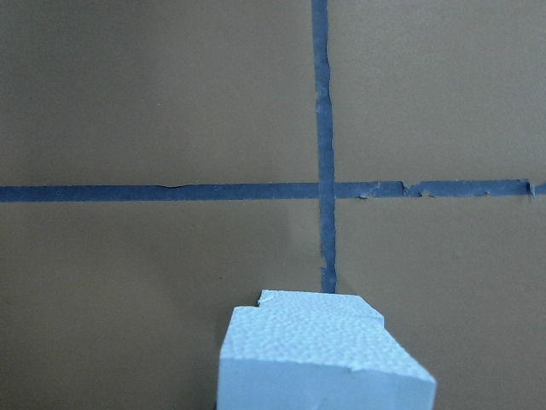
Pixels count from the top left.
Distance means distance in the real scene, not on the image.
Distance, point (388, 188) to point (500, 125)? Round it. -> 8 centimetres
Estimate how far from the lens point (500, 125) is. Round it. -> 24 centimetres
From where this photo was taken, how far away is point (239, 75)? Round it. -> 25 centimetres
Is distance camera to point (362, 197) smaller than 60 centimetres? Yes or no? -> yes
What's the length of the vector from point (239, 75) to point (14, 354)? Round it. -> 22 centimetres
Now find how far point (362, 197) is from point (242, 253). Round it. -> 8 centimetres
